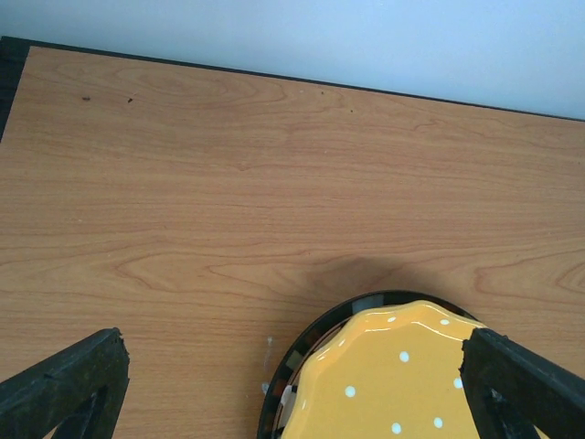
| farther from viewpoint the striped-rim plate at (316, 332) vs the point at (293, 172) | point at (293, 172) |
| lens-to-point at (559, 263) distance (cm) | 35.5 |
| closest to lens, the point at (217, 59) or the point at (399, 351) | point at (399, 351) |
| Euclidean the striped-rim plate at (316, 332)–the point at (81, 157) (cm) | 23.9 |
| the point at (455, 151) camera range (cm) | 37.6 |
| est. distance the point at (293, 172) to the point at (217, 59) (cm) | 14.4 |
